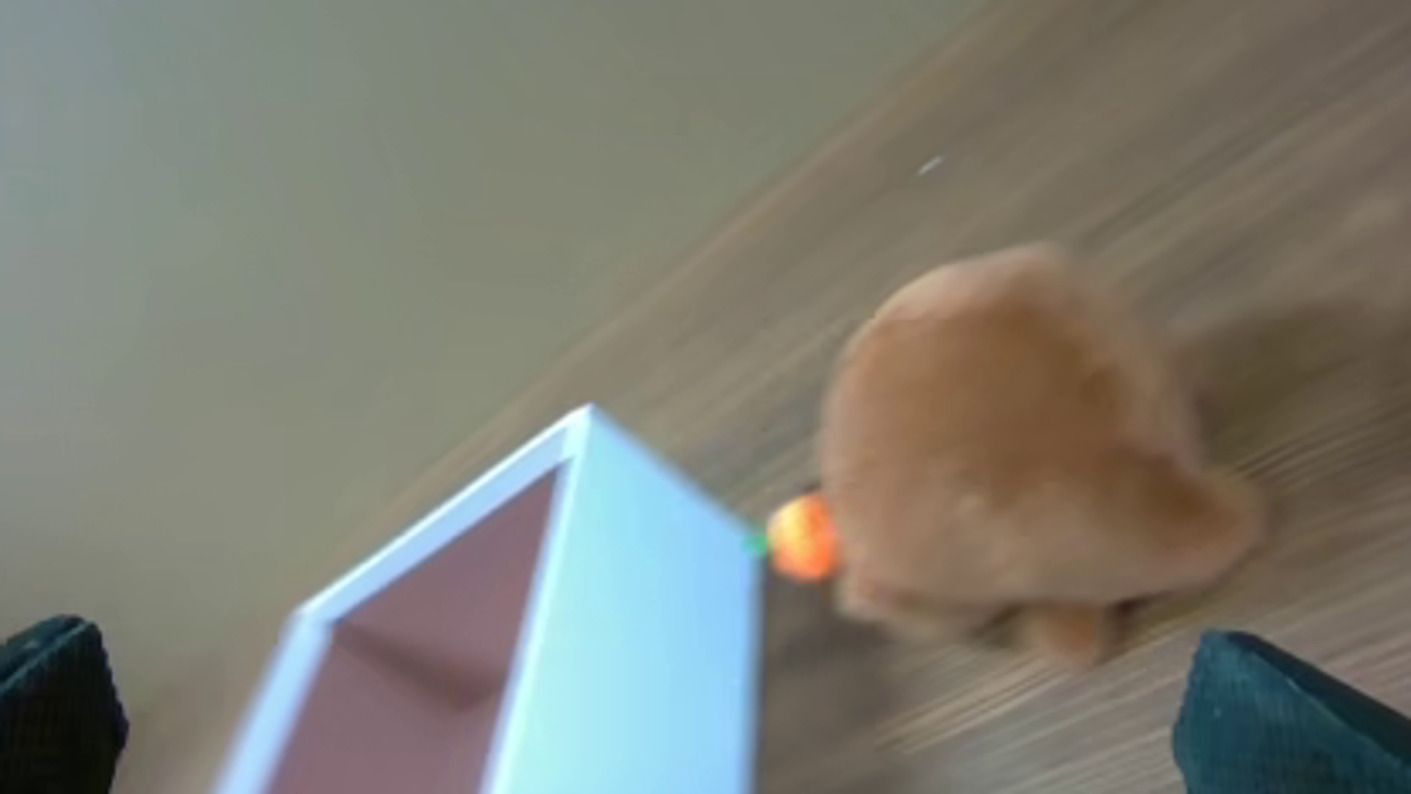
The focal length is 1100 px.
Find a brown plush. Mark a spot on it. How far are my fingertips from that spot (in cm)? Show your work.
Where the fingertips would meet: pixel (645, 679), depth ≈ 9.5 cm
Brown plush: pixel (1032, 500), depth ≈ 25.2 cm
Forward = object depth − fingertip depth = 25.2 − 9.5 = 15.7 cm
Right of the fingertips ≈ 8.9 cm
Down from the fingertips ≈ 1.7 cm
Total distance = √(forward² + right² + down²) = √(15.7² + 8.9² + 1.7²) = 18.1 cm
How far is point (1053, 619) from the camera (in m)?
0.277
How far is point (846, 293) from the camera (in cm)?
49.4
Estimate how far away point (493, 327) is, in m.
0.718
